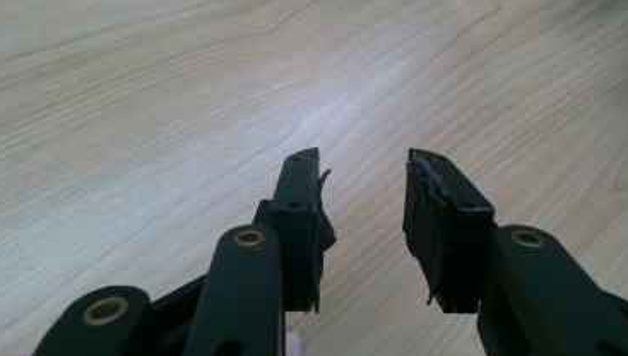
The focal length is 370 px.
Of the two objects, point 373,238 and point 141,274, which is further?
point 373,238

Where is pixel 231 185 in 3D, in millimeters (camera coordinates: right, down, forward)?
(-35, 3, 162)

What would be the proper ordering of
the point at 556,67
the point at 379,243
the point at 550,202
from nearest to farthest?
1. the point at 379,243
2. the point at 550,202
3. the point at 556,67

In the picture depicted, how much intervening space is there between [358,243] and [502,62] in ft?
0.467

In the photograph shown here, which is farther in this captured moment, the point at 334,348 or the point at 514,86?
the point at 514,86

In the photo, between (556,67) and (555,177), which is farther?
(556,67)

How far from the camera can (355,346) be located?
0.510 feet

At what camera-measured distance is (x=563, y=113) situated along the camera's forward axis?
215 millimetres

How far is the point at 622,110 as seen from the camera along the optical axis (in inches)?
8.94

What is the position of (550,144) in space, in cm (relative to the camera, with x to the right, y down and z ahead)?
(13.5, -1.9, 20.7)

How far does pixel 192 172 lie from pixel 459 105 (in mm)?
142

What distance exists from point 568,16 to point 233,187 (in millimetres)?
246

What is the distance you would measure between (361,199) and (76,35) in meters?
0.147

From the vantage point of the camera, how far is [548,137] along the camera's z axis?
208 millimetres

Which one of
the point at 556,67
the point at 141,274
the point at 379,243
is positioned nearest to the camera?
the point at 141,274

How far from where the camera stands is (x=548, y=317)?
52 millimetres

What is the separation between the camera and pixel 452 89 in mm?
202

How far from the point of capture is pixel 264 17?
188 mm

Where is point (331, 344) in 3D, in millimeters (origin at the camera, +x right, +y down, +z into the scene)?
(7, 69, 154)

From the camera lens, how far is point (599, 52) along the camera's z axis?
23.7cm

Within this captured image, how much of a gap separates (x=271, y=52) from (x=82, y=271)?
0.125 m

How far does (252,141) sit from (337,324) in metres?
0.088

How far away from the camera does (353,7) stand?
20.2cm
